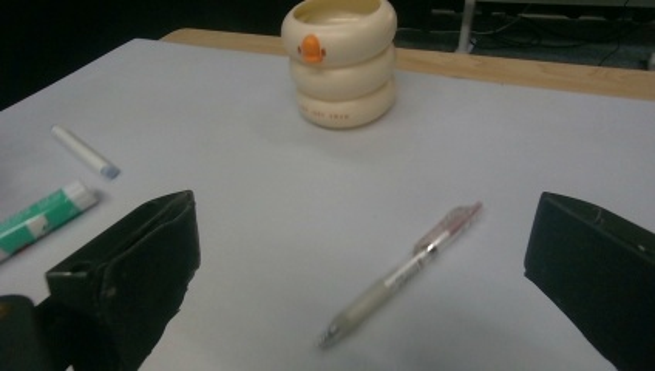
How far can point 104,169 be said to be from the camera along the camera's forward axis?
1.075ft

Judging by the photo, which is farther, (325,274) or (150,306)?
(325,274)

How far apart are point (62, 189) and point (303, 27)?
0.247 m

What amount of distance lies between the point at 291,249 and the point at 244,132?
0.161 metres

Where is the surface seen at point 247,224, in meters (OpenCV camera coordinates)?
(-0.063, 0.031, 0.265)

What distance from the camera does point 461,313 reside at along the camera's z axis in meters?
0.198

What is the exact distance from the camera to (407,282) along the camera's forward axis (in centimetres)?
21.6

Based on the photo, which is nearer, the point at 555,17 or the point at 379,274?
the point at 379,274

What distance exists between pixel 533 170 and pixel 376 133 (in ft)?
0.446

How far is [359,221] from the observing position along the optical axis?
25.4 centimetres

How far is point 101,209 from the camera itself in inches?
11.78

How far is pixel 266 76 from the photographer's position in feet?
1.414

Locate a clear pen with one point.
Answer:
[405, 274]

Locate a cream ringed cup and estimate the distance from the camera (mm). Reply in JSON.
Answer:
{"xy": [340, 62], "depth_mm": 277}

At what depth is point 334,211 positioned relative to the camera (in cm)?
26.4

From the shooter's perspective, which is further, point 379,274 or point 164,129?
point 164,129

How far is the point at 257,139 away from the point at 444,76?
0.220 meters

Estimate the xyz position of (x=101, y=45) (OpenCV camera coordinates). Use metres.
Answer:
(-0.462, -0.286, 0.681)

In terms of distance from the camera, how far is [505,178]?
0.865ft
